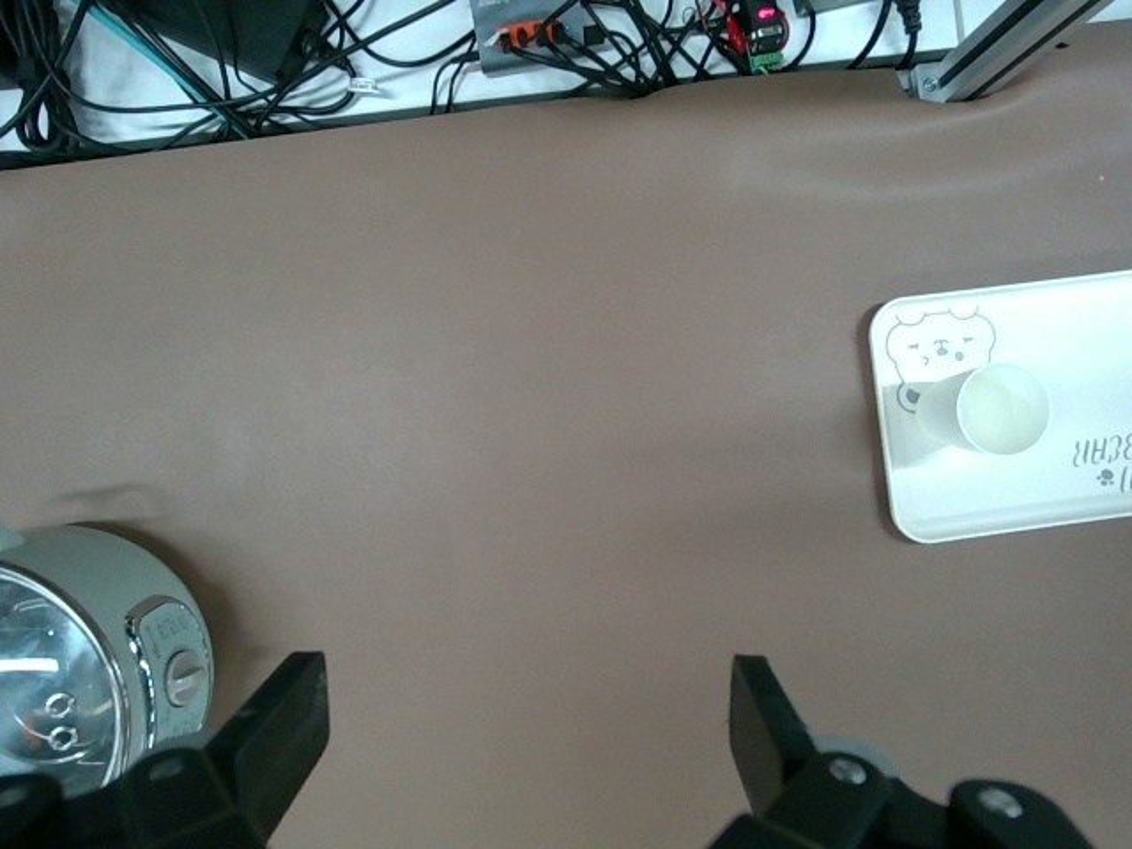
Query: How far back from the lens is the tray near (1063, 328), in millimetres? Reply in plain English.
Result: Depth: 623 millimeters.
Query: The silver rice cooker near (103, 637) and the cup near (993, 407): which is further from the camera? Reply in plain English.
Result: I think the cup.
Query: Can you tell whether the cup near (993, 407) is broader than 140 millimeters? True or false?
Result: false
